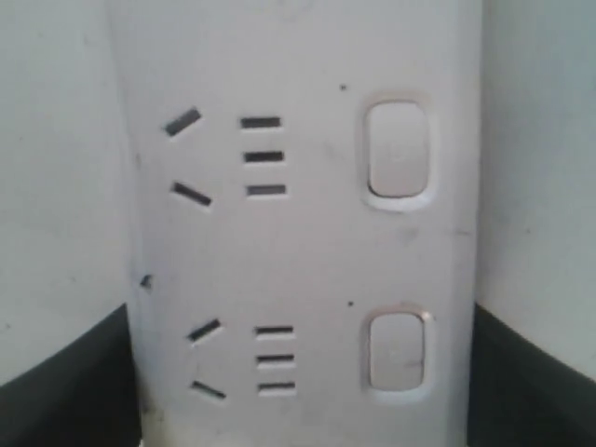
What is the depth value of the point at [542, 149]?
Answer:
approx. 10.9 cm
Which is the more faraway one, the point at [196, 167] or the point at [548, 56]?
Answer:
the point at [548, 56]
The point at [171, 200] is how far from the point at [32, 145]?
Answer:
approx. 7.2 cm
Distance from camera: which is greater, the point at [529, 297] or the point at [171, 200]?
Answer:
the point at [529, 297]
